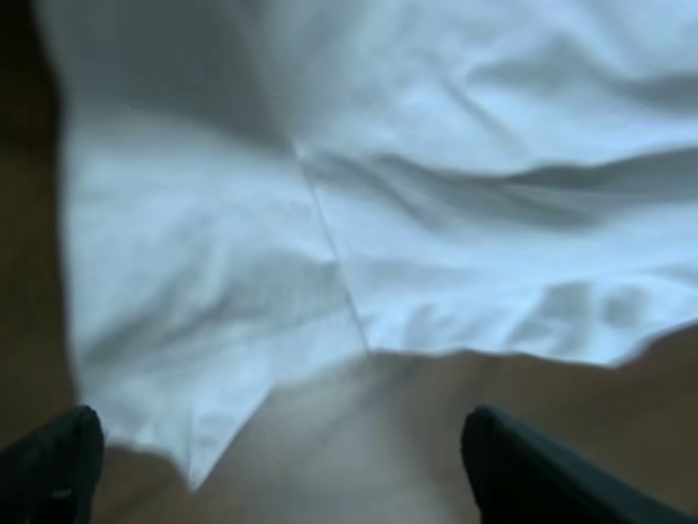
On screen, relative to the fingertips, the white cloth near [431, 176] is higher.
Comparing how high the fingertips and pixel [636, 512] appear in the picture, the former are higher.
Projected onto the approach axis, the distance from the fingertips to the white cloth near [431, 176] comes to 10.9 cm.
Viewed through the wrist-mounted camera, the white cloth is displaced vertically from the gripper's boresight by 2.1 cm up.
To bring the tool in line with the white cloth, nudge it right.
